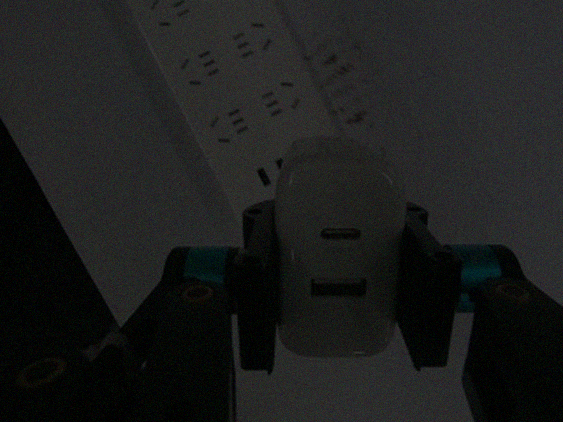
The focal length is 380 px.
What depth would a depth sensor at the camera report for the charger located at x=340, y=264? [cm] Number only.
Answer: 9.4
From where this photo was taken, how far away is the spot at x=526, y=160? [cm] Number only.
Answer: 27.5
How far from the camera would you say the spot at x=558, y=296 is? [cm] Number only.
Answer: 28.6
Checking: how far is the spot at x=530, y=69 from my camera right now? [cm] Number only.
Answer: 26.7
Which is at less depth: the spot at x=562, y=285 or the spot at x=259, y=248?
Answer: spot at x=259, y=248
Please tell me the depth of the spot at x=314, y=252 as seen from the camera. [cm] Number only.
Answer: 9.3
